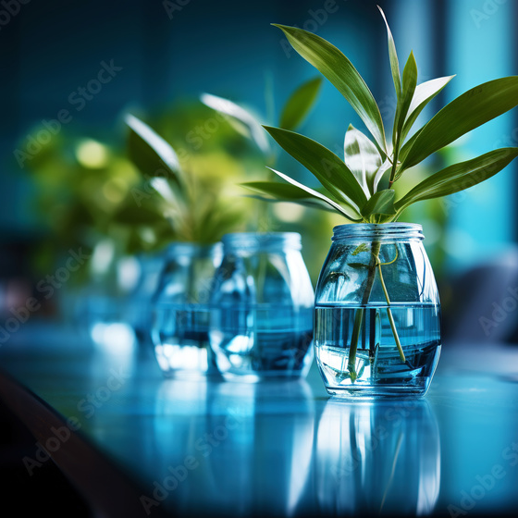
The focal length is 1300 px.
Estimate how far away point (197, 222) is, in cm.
139.4
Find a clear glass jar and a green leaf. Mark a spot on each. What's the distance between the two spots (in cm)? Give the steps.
Clear glass jar: at (377, 312), depth ≈ 98.4 cm
Green leaf: at (468, 115), depth ≈ 97.6 cm
Difference in the image plane ≈ 16.3 cm
Depth difference = 98.4 − 97.6 = 0.8 cm
Distance = √(difference in the image plane² + depth difference²) = √(16.3² + 0.8²) = 16.3 cm
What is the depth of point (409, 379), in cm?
100.8
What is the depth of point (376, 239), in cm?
100.2
